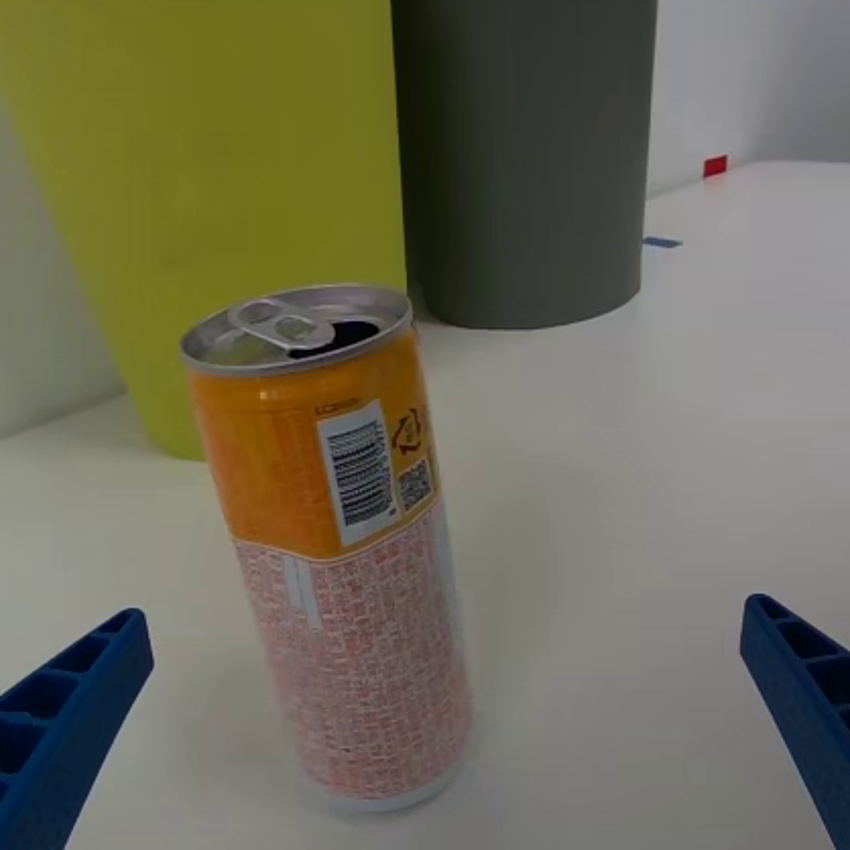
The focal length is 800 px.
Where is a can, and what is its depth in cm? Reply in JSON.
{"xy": [344, 558], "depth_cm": 17.5}
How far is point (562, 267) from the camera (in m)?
0.510
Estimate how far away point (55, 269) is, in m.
0.471
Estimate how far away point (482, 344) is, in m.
0.515
